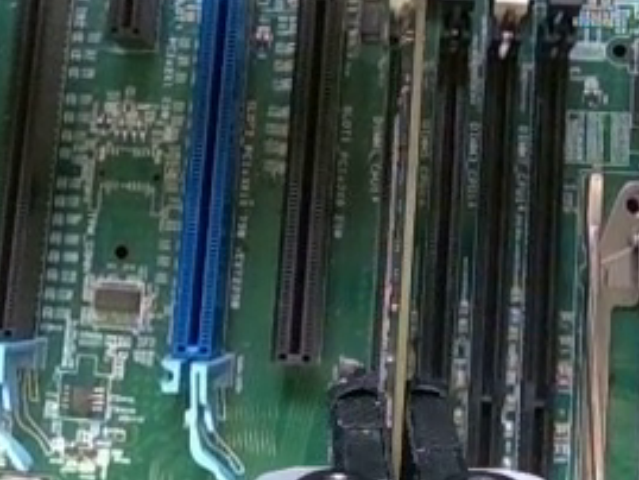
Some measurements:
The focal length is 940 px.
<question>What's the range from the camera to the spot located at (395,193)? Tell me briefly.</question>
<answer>Roughly 19.5 centimeters.</answer>
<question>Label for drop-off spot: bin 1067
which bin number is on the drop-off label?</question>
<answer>bin 1067</answer>
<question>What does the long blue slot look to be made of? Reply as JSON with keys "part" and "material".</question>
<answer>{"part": "long blue slot", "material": "plastic"}</answer>
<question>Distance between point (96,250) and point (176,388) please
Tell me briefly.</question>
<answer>Looks like 3.8 centimeters.</answer>
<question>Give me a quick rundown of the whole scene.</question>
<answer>Close-up of a green circuit board with several long slots running up and down the frame, one of them blue and the rest dark. Dark gripper fingers come in from the bottom edge, right of centre. There's a metal bracket on the right side and small components and white printed text across the board.</answer>
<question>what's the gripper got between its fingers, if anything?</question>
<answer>a thin upright circuit board</answer>
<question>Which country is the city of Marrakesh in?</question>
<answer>Marrakesh is in Morocco.</answer>
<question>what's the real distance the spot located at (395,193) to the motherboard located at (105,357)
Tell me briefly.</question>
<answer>About 7.0 centimeters.</answer>
